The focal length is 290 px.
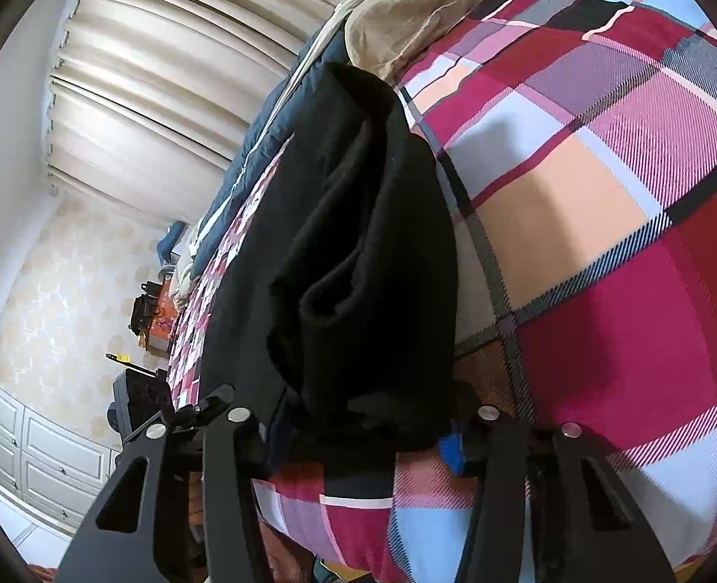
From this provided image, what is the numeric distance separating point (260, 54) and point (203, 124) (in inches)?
22.47

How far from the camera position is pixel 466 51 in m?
0.193

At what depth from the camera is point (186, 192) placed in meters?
1.751

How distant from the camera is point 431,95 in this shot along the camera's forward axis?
210mm

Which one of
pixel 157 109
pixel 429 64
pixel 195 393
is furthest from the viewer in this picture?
pixel 157 109

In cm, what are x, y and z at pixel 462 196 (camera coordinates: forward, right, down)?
(13.5, 5.3, -4.8)

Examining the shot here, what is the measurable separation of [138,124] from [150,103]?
156mm

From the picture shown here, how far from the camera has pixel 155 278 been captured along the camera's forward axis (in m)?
2.155

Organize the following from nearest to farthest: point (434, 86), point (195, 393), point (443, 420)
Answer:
point (443, 420) → point (434, 86) → point (195, 393)

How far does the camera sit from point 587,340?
6.8 cm

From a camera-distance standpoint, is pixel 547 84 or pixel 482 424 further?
pixel 547 84

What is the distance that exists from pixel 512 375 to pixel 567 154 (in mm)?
93

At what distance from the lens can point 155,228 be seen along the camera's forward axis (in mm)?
2154

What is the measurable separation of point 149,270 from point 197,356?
7.050ft

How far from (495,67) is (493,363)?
20.4cm

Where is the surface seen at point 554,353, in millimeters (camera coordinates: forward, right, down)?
(77, 64, 21)

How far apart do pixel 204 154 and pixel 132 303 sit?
4.725ft

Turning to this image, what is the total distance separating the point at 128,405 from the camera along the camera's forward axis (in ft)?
0.666

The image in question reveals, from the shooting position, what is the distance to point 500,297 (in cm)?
10.1

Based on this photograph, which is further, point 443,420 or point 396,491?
point 396,491

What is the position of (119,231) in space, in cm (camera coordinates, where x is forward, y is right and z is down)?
(199.8, -225.2, -54.7)

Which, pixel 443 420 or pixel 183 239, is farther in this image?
pixel 183 239

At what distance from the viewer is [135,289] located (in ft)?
6.539
